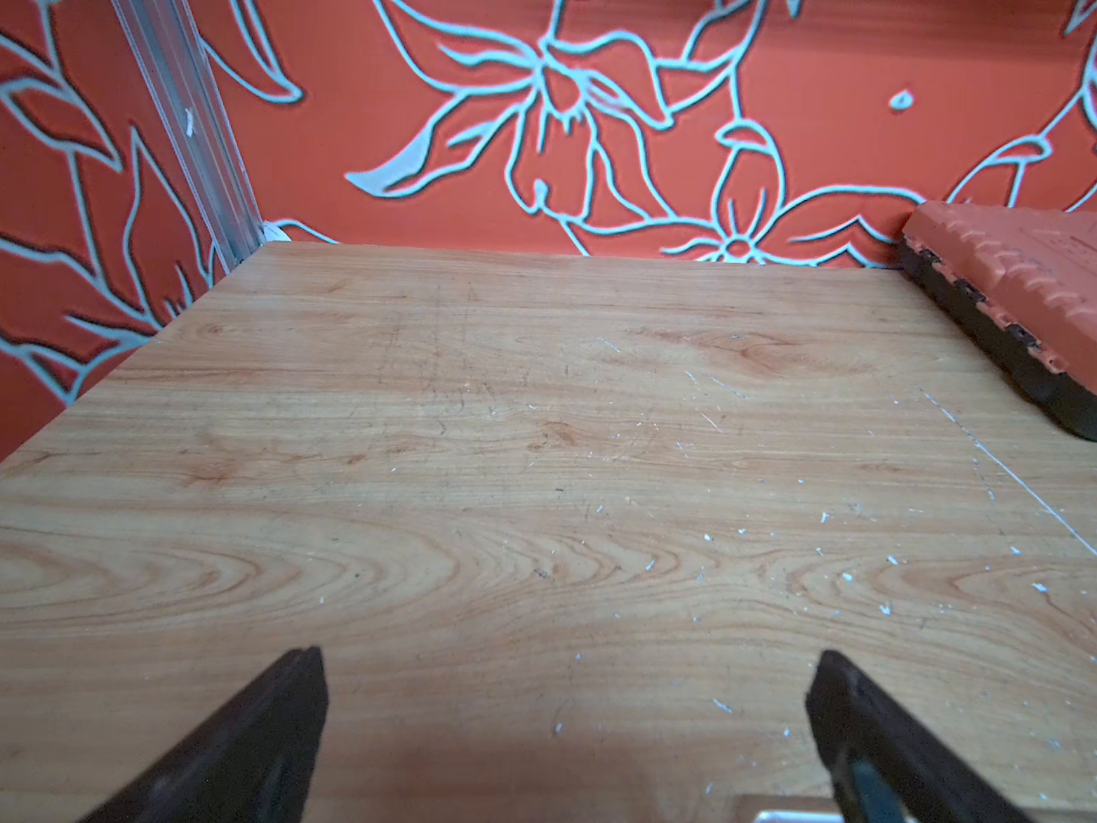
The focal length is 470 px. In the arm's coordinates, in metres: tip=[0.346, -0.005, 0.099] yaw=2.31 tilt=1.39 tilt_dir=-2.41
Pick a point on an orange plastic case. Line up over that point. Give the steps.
Orange plastic case: pixel (1081, 300)
Going straight down, the gripper lands at: (564, 815)
Offset right in the picture ≈ 0.330 m
Offset up in the picture ≈ 0.236 m
Picture right, in the arm's axes = (cos(yaw), sin(yaw)) = (cos(2.31), sin(2.31)) = (-0.674, 0.739)
Picture up, in the arm's axes = (-sin(yaw), cos(yaw)) = (-0.739, -0.674)
Move = offset right · picture right + offset up · picture up = 0.330 · (-0.674, 0.739) + 0.236 · (-0.739, -0.674) = (-0.397, 0.085) m
Target = tip + move = (0.346, -0.005) + (-0.397, 0.085) = (-0.051, 0.080) m
Distance to move = √((-0.397)² + 0.085²) = 0.406 m
Lined up already (within 0.02 m)? 0.406 ≥ 0.02, so no
